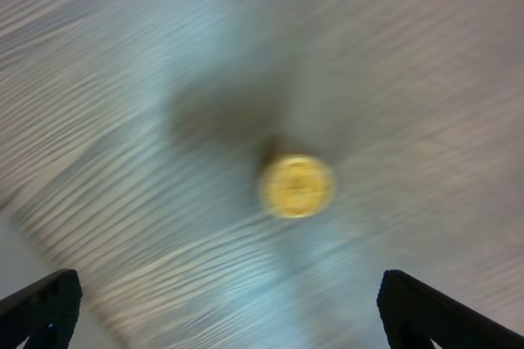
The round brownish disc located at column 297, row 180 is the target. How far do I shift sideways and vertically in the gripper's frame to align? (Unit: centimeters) right 5.6 cm, then down 3.6 cm
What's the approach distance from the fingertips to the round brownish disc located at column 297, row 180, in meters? 0.149 m
